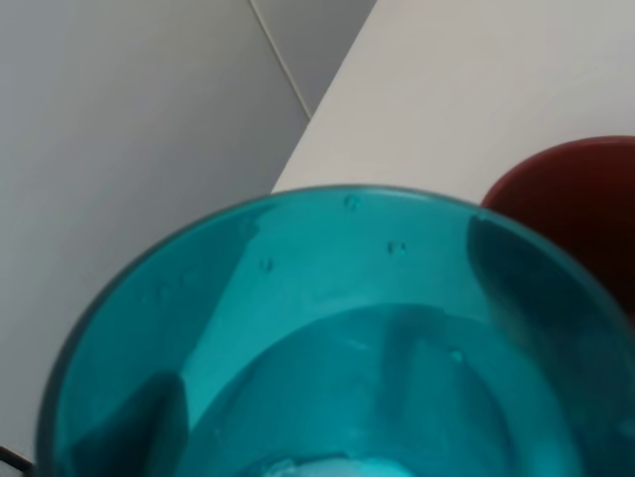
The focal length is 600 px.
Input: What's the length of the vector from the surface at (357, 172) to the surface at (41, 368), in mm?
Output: Roughly 238 millimetres.
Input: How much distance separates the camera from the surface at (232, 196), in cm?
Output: Roughly 51.5 centimetres.
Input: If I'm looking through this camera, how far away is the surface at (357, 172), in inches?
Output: Roughly 15.4 inches.
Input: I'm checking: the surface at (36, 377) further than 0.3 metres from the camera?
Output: Yes.
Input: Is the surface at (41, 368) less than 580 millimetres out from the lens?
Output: Yes.
